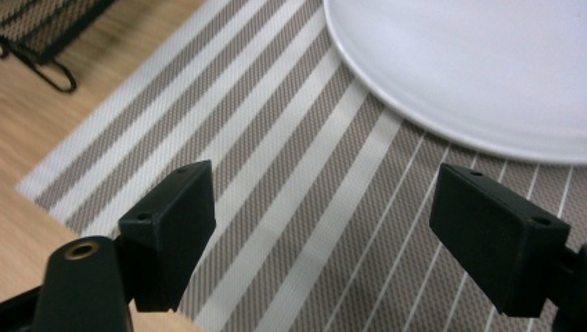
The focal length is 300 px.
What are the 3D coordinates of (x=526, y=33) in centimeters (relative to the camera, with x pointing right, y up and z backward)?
(13.3, 7.5, -16.9)

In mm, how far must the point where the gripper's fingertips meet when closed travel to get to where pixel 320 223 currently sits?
27

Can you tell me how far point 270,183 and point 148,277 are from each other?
81mm

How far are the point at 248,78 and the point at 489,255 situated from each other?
14.3 cm

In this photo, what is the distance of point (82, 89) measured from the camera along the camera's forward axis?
17.7 cm

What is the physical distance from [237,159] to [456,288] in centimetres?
11.0

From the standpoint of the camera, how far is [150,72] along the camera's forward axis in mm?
178

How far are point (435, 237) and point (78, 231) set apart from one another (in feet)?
0.528

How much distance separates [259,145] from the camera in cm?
15.2

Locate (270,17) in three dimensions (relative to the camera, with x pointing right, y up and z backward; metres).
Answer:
(-0.014, 0.096, -0.191)

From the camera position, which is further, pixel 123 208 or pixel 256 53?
pixel 256 53

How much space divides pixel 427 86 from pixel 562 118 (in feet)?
0.204

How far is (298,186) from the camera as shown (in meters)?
0.141

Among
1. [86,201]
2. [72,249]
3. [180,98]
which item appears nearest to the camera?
[72,249]

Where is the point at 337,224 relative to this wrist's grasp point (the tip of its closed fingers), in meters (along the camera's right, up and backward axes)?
(0.011, -0.017, -0.020)

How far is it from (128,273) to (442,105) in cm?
14.1

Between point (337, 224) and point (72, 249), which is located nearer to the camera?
point (72, 249)

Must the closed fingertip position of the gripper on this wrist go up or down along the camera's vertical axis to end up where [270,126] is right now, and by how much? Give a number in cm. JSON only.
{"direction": "up", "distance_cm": 2.9}

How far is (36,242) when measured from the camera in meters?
0.138

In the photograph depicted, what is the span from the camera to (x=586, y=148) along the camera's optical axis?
0.400 ft

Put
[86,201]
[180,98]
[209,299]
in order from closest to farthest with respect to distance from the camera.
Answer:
1. [209,299]
2. [86,201]
3. [180,98]

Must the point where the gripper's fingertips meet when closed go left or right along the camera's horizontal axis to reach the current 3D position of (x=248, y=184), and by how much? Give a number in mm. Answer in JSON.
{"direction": "left", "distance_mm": 30}

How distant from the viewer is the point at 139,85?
0.175m

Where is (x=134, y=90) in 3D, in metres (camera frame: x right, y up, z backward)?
(-0.091, 0.044, -0.173)

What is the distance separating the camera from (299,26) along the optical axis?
0.609ft

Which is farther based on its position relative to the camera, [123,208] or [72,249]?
[123,208]

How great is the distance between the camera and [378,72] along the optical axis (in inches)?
5.82
